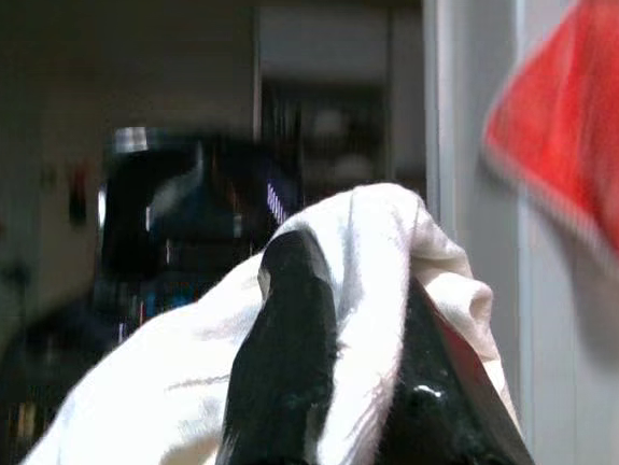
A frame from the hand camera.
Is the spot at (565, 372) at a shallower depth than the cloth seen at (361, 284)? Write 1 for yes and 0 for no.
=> 0
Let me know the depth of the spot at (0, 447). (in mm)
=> 544
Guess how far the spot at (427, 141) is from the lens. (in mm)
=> 679
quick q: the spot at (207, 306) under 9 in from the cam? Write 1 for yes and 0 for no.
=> 1
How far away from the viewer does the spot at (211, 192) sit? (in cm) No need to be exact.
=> 98
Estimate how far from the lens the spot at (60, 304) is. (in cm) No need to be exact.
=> 81
